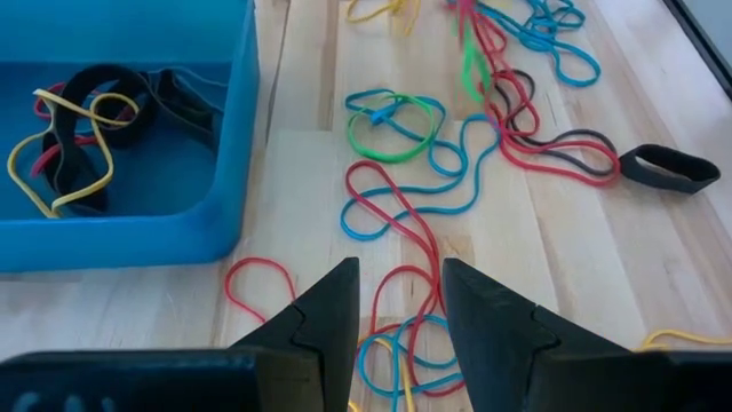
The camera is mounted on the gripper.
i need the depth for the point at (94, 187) ~0.193 meters.
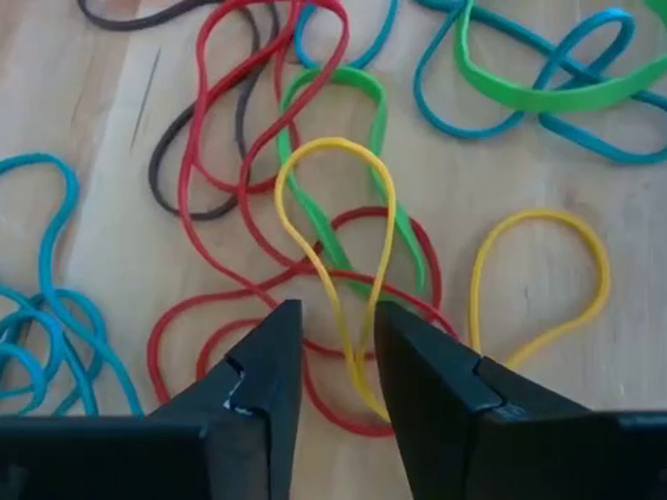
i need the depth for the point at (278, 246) ~0.130 meters.
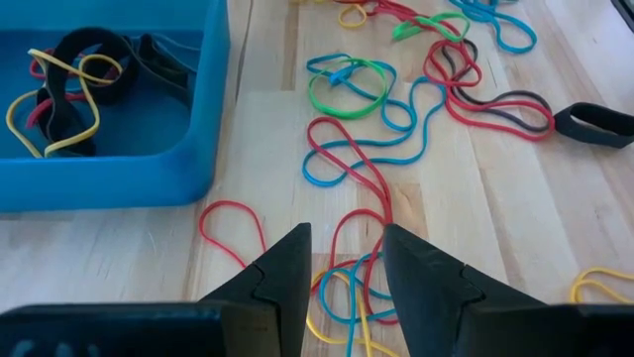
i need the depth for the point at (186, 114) ~0.233 meters.
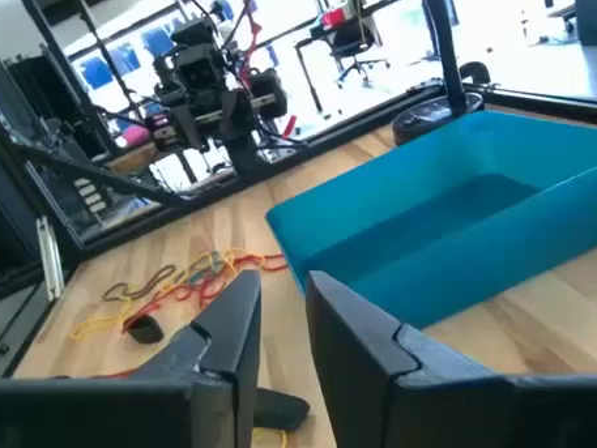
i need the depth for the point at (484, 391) ~0.044 meters.
